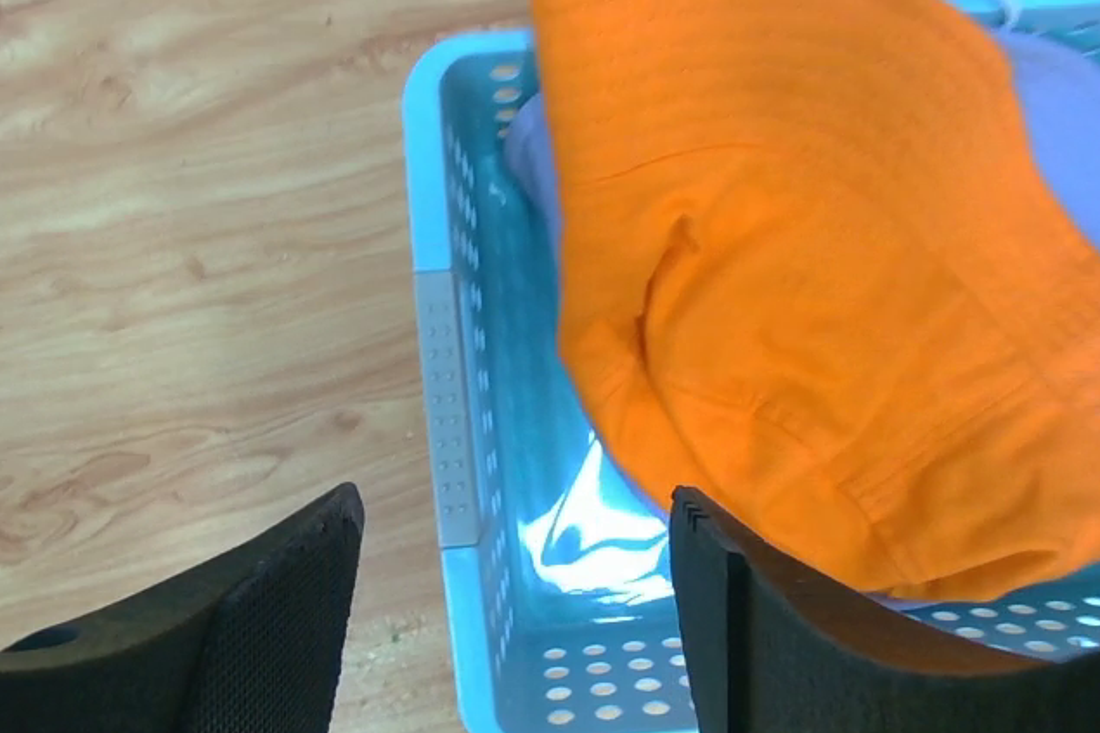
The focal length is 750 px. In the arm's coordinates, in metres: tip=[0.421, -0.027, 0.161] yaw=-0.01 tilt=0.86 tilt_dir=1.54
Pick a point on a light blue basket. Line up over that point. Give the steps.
Light blue basket: at (562, 612)
Where the gripper would land: (524, 456)
Offset right in the picture ~ 0.015 m
Offset up in the picture ~ -0.063 m
Picture right, in the arm's axes = (cos(yaw), sin(yaw)) = (cos(-0.01), sin(-0.01)) = (1.000, -0.010)
Picture up, in the arm's axes = (-sin(yaw), cos(yaw)) = (0.010, 1.000)
Move = offset right * picture right + offset up * picture up = 0.015 * (1.000, -0.010) + (-0.063) * (0.010, 1.000) = (0.014, -0.063) m
New position = tip + move = (0.421, -0.027) + (0.014, -0.063) = (0.435, -0.090) m
Distance to move = sqrt(0.014**2 + (-0.063)**2) = 0.065 m
Already lined up (within 0.02 m)? 0.065 >= 0.02, so no
